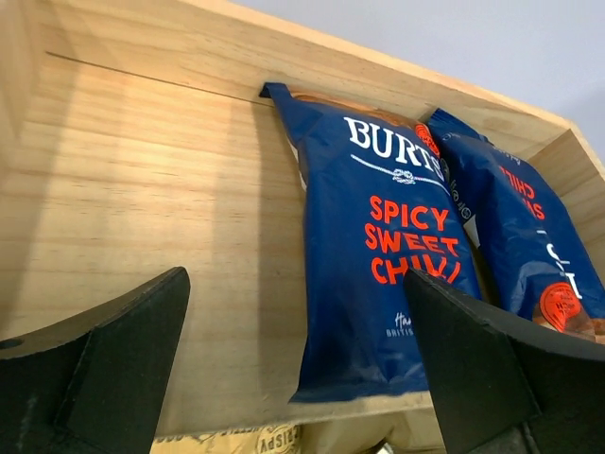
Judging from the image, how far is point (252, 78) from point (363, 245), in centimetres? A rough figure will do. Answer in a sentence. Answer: As the crow flies, point (252, 78) to point (363, 245) is 13 centimetres.
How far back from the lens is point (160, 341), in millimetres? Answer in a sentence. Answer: Point (160, 341) is at a depth of 118 millimetres.
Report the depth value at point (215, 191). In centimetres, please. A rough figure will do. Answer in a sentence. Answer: In camera coordinates, point (215, 191) has a depth of 20 centimetres.
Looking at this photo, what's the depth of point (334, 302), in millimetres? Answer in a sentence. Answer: The depth of point (334, 302) is 150 millimetres.
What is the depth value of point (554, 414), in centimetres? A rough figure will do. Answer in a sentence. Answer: From the lens, point (554, 414) is about 6 centimetres away.
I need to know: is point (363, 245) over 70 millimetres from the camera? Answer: yes
